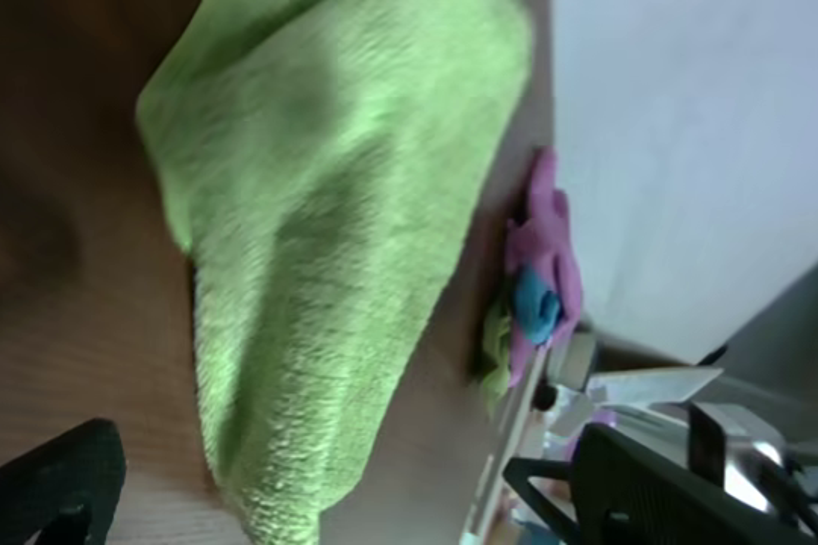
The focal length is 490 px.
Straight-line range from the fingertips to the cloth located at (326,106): 4.1in.
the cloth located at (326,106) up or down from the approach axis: Up.
